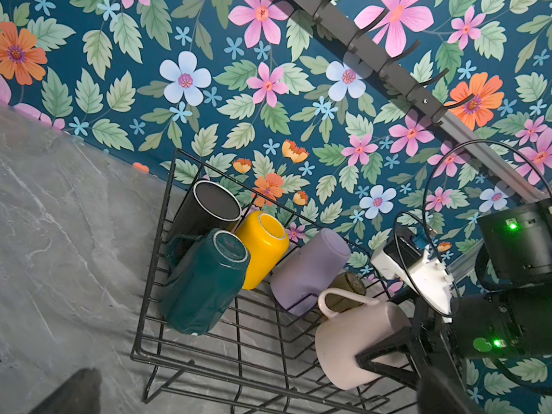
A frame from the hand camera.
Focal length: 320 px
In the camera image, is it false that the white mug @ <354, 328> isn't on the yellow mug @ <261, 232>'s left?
No.
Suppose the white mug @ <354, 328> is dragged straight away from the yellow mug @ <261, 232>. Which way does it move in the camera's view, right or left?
Right.
